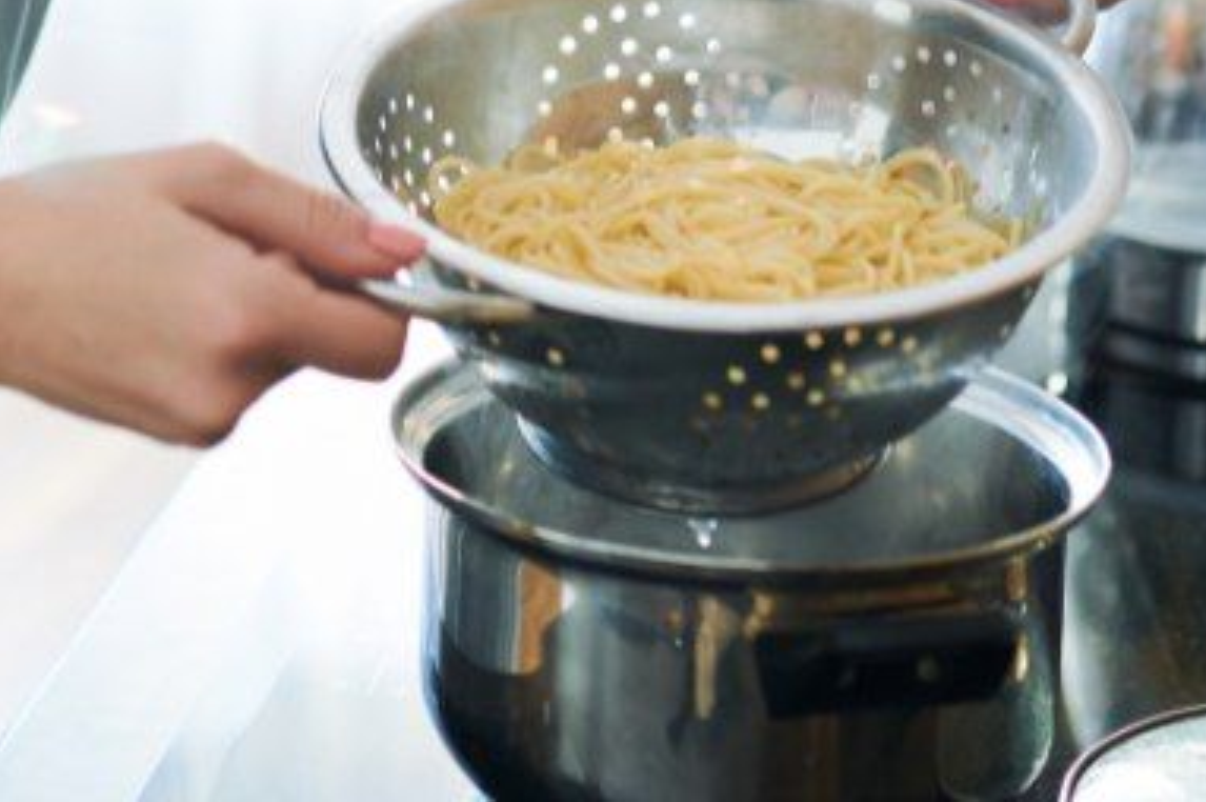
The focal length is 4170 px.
The span of the cooked spaghetti along its longest direction is 0.6 ft.
The metal colander is at a depth of 4.7 ft.
The z-distance from the camera to the cooked spaghetti is 4.5 ft.
